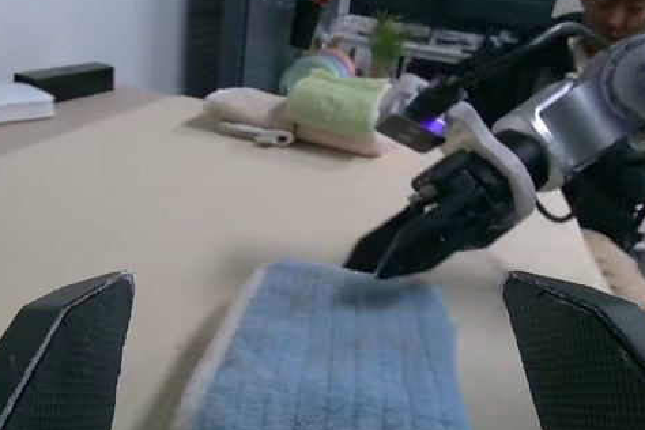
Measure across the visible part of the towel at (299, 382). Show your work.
Actual size ≈ 12.0 cm
Edge pixels: (199, 365), (465, 412)
Apparent size = √((465 - 199)² + (412 - 365)²) = 270 px
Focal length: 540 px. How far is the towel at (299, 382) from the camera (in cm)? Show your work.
Distance from the camera = focal length · actual size / apparent size = 540 · 12.0 / 270 = 24.0 cm
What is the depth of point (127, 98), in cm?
83.3
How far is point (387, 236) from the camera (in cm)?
37.0
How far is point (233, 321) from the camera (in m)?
0.282
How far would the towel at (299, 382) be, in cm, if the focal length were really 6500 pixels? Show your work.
Distance from the camera = focal length · actual size / apparent size = 6500 · 12.0 / 270 = 288.9 cm
